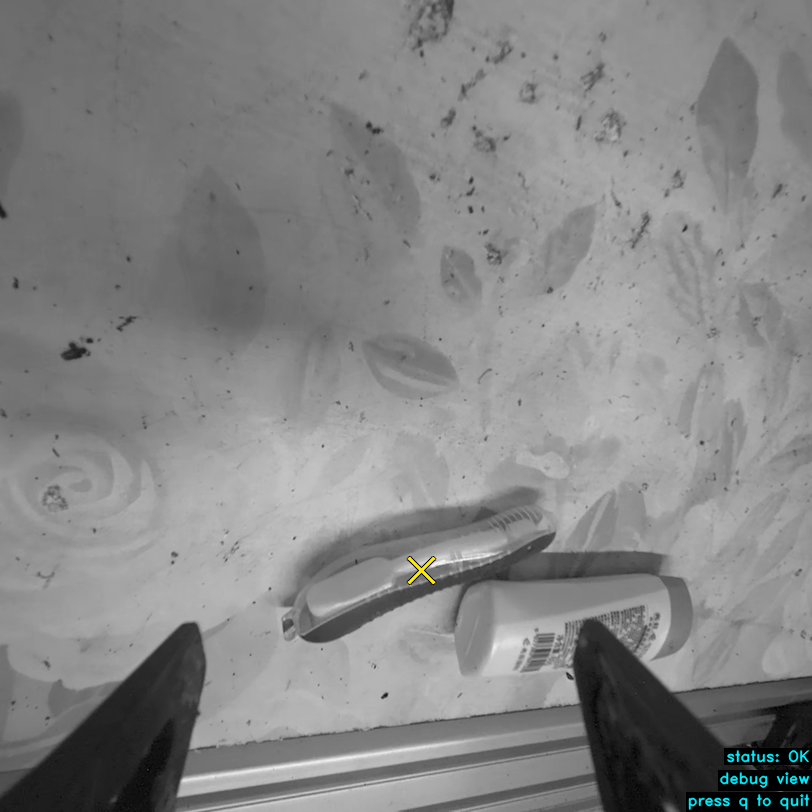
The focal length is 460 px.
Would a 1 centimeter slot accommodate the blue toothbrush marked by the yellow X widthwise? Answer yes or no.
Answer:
no
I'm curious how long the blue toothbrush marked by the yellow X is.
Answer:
10.5 centimeters
